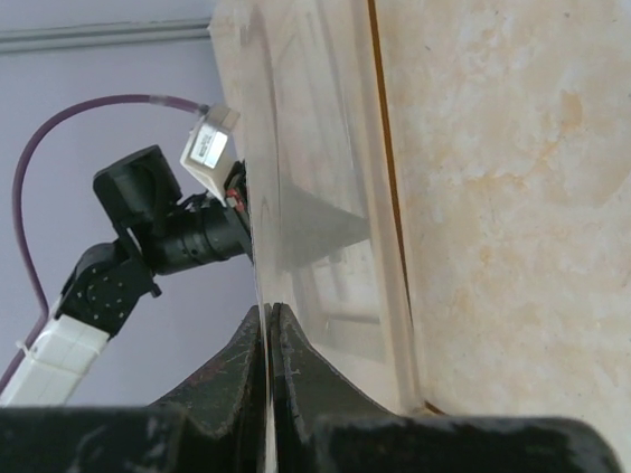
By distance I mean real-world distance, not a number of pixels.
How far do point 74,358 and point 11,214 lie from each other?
499 millimetres

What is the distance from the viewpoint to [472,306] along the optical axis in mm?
359

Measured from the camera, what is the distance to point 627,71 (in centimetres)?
22.7

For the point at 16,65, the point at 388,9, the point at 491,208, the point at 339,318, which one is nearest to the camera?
the point at 491,208

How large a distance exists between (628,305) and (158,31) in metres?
0.890

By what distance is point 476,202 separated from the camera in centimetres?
33.6

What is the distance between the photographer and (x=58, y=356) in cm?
41.8

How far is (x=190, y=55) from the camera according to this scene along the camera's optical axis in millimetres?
929

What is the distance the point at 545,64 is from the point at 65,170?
2.626ft

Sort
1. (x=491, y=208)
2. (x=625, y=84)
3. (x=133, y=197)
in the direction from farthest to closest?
(x=133, y=197)
(x=491, y=208)
(x=625, y=84)

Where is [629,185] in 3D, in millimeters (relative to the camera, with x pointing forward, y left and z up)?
(236, -148, 24)

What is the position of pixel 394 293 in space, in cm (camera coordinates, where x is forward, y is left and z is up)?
(44.2, -7.0, -5.2)

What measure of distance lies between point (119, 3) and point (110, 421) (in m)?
0.922

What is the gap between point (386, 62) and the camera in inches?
15.72

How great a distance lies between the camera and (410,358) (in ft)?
1.473

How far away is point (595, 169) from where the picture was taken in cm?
25.0

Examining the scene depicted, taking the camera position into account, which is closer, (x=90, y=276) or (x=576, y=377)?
(x=576, y=377)

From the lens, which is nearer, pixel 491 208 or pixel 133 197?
pixel 491 208

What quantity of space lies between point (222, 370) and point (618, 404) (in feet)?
0.849

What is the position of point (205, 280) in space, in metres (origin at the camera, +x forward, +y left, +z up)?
(0.891, 0.206, -0.081)

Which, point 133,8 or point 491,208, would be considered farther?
point 133,8

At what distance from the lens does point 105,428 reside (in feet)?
0.101

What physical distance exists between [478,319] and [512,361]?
3.8 centimetres
